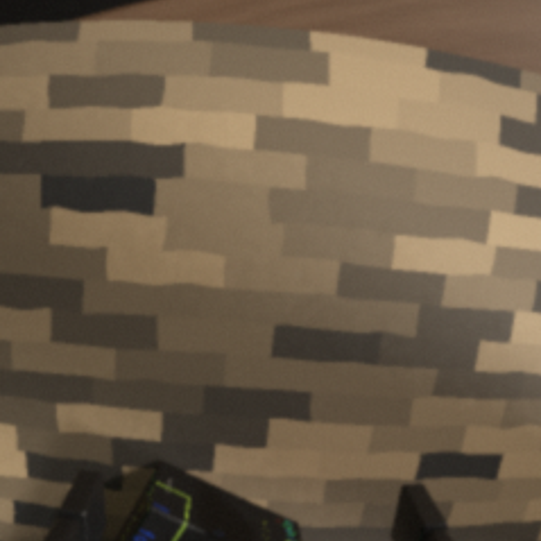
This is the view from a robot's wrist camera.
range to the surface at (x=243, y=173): 18.3 cm
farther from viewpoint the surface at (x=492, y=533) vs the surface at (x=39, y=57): The surface at (x=492, y=533)
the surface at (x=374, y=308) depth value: 19.3 cm
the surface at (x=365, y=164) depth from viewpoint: 18.5 cm
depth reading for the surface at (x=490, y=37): 18.1 cm
